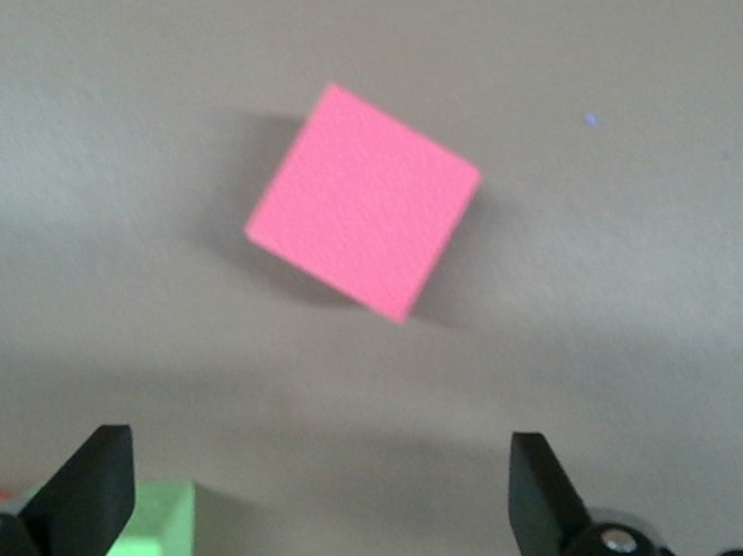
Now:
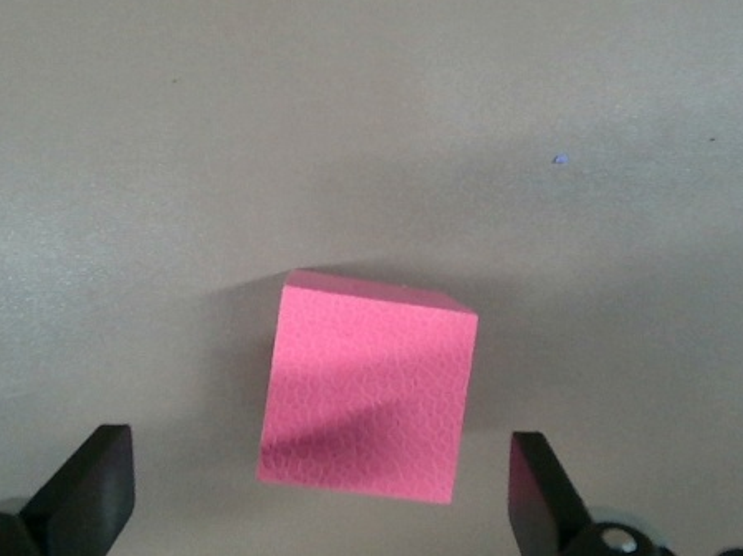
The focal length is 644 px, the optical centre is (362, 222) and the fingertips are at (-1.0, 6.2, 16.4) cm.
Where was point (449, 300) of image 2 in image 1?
[459, 154]
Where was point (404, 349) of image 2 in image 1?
[409, 172]
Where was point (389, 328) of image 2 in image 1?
[403, 151]
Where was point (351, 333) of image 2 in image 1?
[370, 141]
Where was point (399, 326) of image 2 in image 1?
[411, 154]
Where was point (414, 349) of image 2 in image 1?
[416, 177]
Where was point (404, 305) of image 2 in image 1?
[422, 138]
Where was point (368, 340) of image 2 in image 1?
[382, 153]
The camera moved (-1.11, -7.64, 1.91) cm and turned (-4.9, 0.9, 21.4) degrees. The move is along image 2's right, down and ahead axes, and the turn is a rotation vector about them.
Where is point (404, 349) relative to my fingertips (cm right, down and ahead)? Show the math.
In image 1: (409, 172)
Lens distortion: small
With the camera's turn undone = (409, 172) rotated by (4.9, -0.9, -21.4) degrees = (368, 105)
Shift in y = 105 - 349 = -244 px
Pixels from centre = 105 - 222 = -117 px
Depth = (focal length * move down - pixels from centre * move ahead) / shift = (644 * (-7.64) - (-117) * 1.91) / (-244) = (-4920.16 - (-223.47)) / (-244) = -4696.69 / (-244) = 19.2 cm
Right of the camera = (x - centre x) * depth / focal length = (404 - 362) * 19.2 / 644 = 1.3 cm
Down from the camera = (y - centre y) * depth / focal length = (349 - 222) * 19.2 / 644 = 3.8 cm
Offset = (right, down, depth) - fingertips = (1.3, 3.8, 19.2) - (-1.0, 6.2, 16.4) = (2.3, -2.4, 2.8) cm
If I closed now, would that point be between the fingertips? no
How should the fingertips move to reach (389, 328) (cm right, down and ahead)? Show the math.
In image 1: (403, 151)
Lens distortion: small
With the camera's turn undone = (403, 151) rotated by (4.9, -0.9, -21.4) degrees = (354, 88)
Shift in y = 88 - 328 = -240 px
Pixels from centre = 88 - 222 = -134 px
Depth = (focal length * move down - pixels from centre * move ahead) / shift = (644 * (-7.64) - (-134) * 1.91) / (-240) = (-4920.16 - (-255.94)) / (-240) = -4664.22 / (-240) = 19.4 cm
Right of the camera = (x - centre x) * depth / focal length = (389 - 362) * 19.4 / 644 = 0.8 cm
Down from the camera = (y - centre y) * depth / focal length = (328 - 222) * 19.4 / 644 = 3.2 cm
Offset = (right, down, depth) - fingertips = (0.8, 3.2, 19.4) - (-1.0, 6.2, 16.4) = (1.8, -3.0, 3.0) cm
If I closed now, would that point be between the fingertips? no
